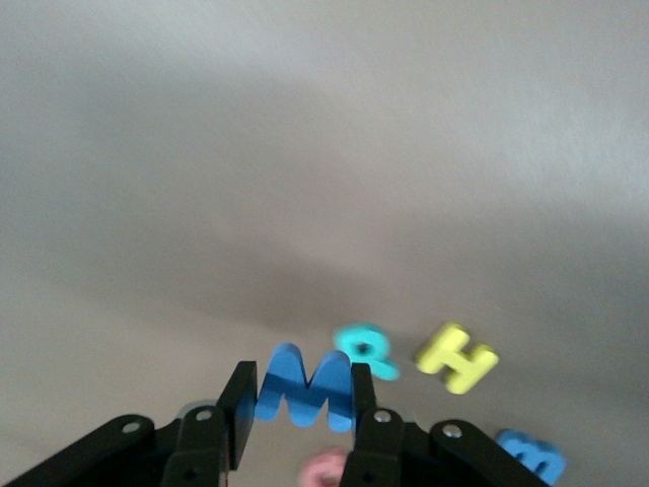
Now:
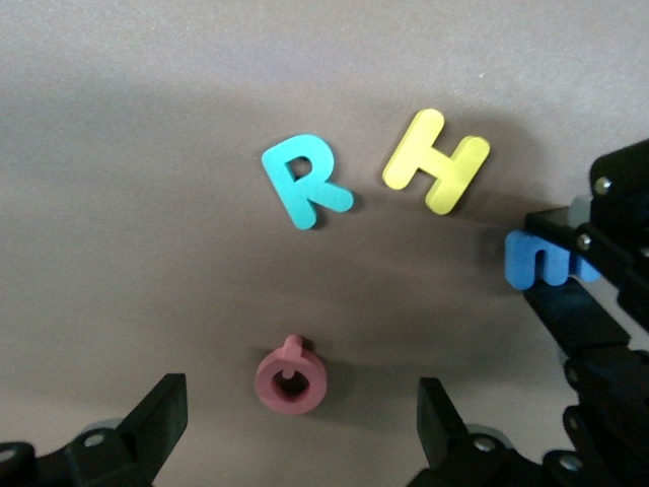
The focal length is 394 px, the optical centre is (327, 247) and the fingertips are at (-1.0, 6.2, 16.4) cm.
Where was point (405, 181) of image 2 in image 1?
[435, 369]
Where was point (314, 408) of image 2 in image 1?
out of view
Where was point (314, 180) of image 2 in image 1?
[372, 359]
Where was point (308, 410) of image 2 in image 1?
out of view
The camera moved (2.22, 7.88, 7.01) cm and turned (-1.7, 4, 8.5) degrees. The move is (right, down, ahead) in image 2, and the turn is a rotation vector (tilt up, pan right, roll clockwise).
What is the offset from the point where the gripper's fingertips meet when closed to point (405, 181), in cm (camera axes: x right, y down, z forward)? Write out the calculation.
In image 1: (435, 369)
Lens distortion: small
Without the rotation = (435, 369) rotated by (1.7, -4, -8.5) degrees = (421, 340)
Parallax in y = 340 - 181 = 159 px
Pixels from centre = 340 - 247 = 93 px
Depth = (focal length * move down - pixels from centre * move ahead) / parallax = (394 * 7.88 - 93 * 7.01) / 159 = (3104.72 - 651.93) / 159 = 2452.79 / 159 = 15.4 cm
Right of the camera = (x - centre x) * depth / focal length = (405 - 327) * 15.4 / 394 = 3.0 cm
Down from the camera = (y - centre y) * depth / focal length = (181 - 247) * 15.4 / 394 = -2.6 cm
Offset = (right, down, depth) - fingertips = (3.0, -2.6, 15.4) - (-1.0, 6.2, 16.4) = (4.0, -8.8, -1.0) cm
Is that point where the fingertips would close? no
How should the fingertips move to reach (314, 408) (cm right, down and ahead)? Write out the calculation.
In image 1: out of view, so can't triangulate
Depth: about 19.0 cm
Right of the camera = (x - centre x) * depth / focal length = (314 - 327) * 19.0 / 394 = -0.6 cm
Down from the camera = (y - centre y) * depth / focal length = (408 - 247) * 19.0 / 394 = 7.8 cm
Offset = (right, down, depth) - fingertips = (-0.6, 7.8, 19.0) - (-1.0, 6.2, 16.4) = (0.4, 1.6, 2.6) cm
Is that point where the fingertips would close? no
